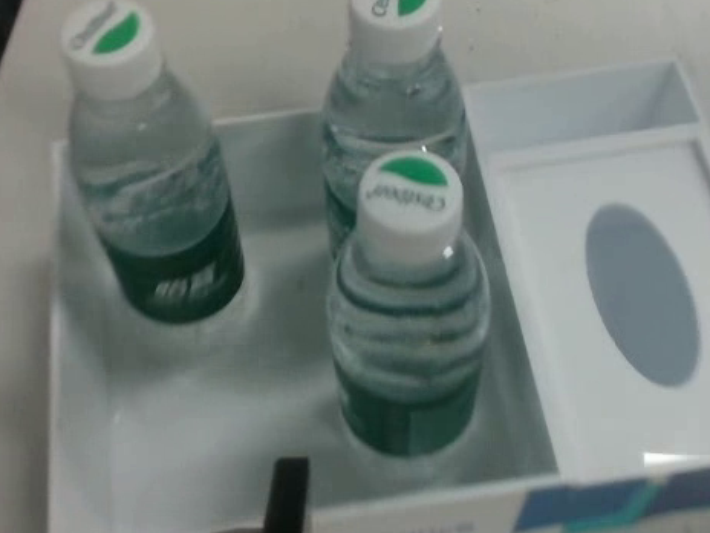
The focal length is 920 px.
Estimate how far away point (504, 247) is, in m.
0.40
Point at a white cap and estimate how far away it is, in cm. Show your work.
Location: (109, 45)
Opposite edges: (97, 1), (125, 98)
Size in the image = sqrt((125 - 97)**2 + (98 - 1)**2) = 101 px
Real size ~ 3.4 cm
Distance = focal length * real size / size in the image = 920 * 3.4 / 101 = 31.0 cm
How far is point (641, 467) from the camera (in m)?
0.35
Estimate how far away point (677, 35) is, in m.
0.56
